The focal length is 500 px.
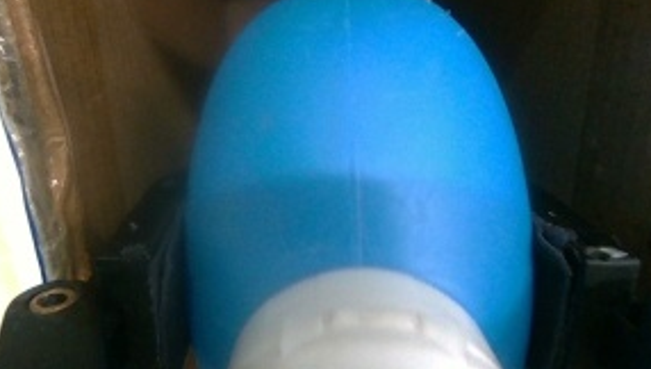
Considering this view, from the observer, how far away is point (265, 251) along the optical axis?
7.6cm

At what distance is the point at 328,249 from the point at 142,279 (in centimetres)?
2.8

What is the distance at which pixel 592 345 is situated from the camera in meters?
0.081

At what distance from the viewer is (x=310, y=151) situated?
0.076m

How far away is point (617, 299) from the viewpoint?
0.077 metres

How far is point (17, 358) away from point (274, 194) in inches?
1.58

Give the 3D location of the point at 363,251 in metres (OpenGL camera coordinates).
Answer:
(0.005, -0.010, -0.074)

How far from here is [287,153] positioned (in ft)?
0.251

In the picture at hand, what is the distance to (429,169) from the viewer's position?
0.076 m

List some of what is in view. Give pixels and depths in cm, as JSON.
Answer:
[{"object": "blue bottle", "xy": [358, 181], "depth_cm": 7.4}]

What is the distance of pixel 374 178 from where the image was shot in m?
0.075

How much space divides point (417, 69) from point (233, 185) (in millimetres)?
35

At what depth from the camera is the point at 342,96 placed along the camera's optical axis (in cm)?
7.7

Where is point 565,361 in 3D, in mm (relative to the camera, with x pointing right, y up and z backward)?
(38, -28, -83)
